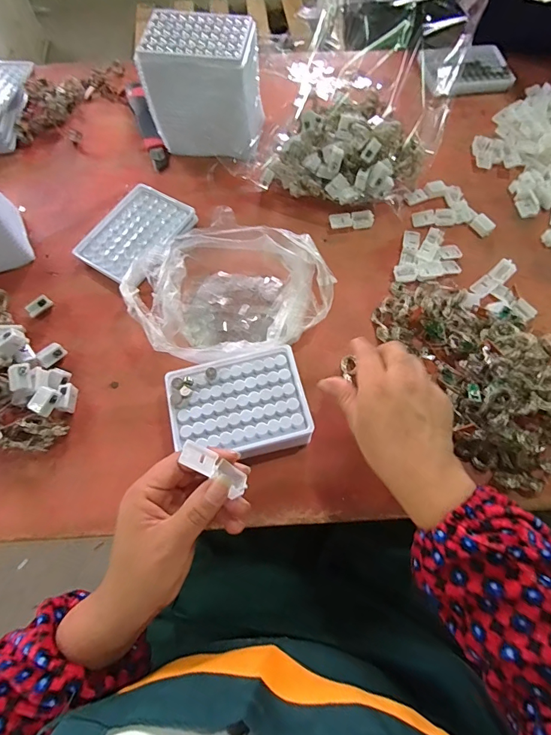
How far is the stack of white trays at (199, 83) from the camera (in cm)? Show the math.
Edge pixels: (198, 12), (199, 157)
Real size ≈ 19.2 cm
Apparent size = √((199 - 198)² + (157 - 12)²) = 145 px
Focal length ≈ 400 px
Distance from the camera = focal length × real size / apparent size = 400 × 19.2 / 145 = 53.0 cm
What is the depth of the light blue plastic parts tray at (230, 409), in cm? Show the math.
Edge pixels: (169, 424), (305, 393)
Real size ≈ 14.0 cm
Apparent size = √((305 - 169)² + (424 - 393)²) = 139 px
Distance from the camera = focal length × real size / apparent size = 400 × 14.0 / 139 = 40.3 cm
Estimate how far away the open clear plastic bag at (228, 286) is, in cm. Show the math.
Edge pixels: (120, 283), (336, 283)
Real size ≈ 23.8 cm
Apparent size = 336 - 120 = 216 px
Distance from the camera = focal length × real size / apparent size = 400 × 23.8 / 216 = 44.1 cm
